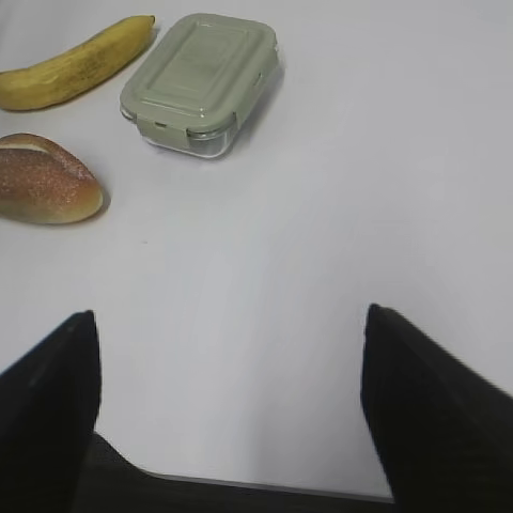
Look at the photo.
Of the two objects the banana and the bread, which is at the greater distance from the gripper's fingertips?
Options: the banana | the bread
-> the banana
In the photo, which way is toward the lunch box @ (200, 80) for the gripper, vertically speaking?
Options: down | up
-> up
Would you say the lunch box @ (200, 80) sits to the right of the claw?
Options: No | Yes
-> No
